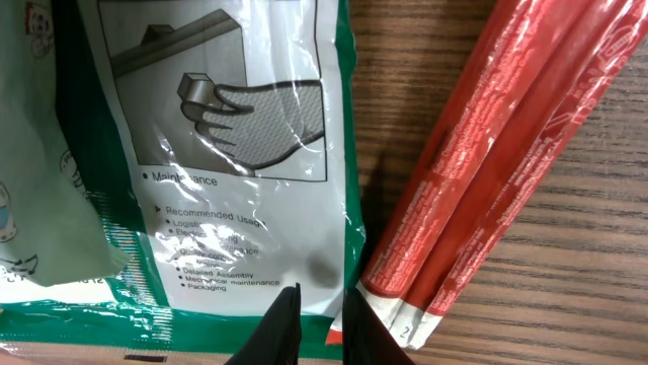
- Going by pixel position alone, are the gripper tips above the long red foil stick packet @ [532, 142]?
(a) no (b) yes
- a
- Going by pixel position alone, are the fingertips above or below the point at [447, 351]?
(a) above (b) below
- a
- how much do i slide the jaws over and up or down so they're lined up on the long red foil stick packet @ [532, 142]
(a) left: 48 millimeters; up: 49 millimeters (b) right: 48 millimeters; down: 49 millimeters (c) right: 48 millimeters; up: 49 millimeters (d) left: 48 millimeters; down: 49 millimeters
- c
